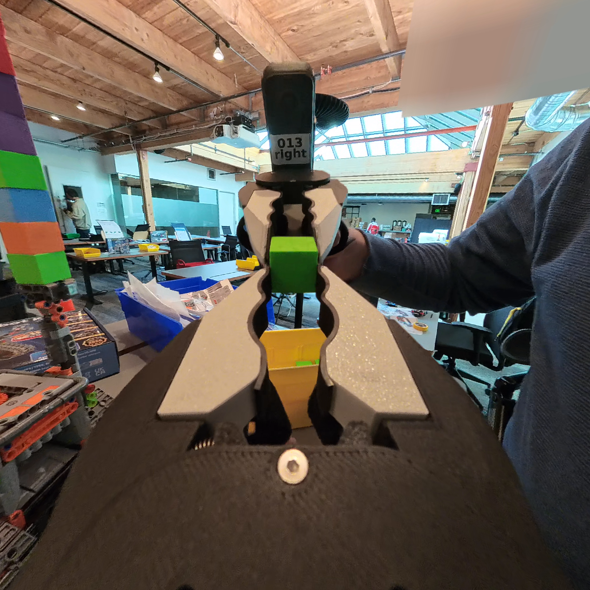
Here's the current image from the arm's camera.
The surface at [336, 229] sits 17.4 centimeters from the camera.
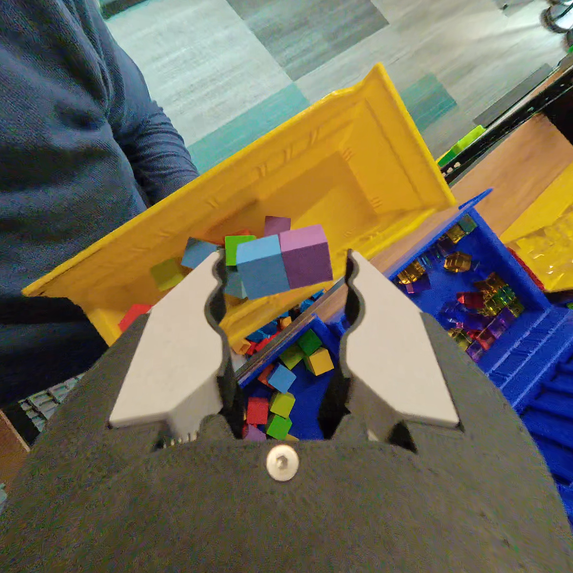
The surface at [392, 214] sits 23.5 centimeters from the camera.
